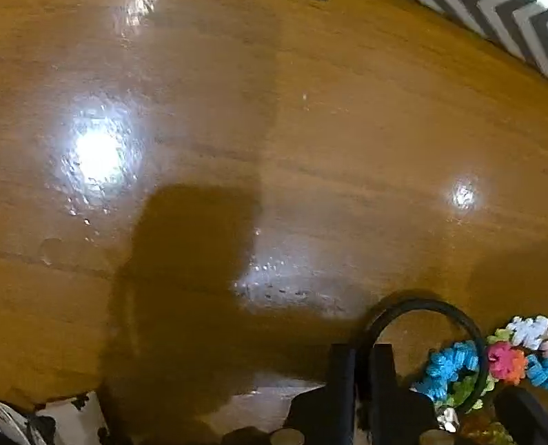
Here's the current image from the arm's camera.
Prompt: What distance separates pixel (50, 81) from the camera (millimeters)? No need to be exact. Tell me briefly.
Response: The camera is 106 millimetres from pixel (50, 81).

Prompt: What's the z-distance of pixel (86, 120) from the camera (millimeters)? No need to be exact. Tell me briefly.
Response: Close to 109 millimetres.

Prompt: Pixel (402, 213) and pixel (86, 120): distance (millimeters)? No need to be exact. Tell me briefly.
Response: ~99 millimetres

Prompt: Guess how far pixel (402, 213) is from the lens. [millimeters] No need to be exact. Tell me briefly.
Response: Pixel (402, 213) sits about 128 millimetres away.

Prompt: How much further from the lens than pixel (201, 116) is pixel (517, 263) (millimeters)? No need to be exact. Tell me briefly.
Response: About 23 millimetres.

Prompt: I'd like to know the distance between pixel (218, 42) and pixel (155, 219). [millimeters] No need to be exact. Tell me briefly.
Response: It comes to 53 millimetres.

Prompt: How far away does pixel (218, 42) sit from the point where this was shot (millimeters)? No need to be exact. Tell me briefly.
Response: Around 115 millimetres.

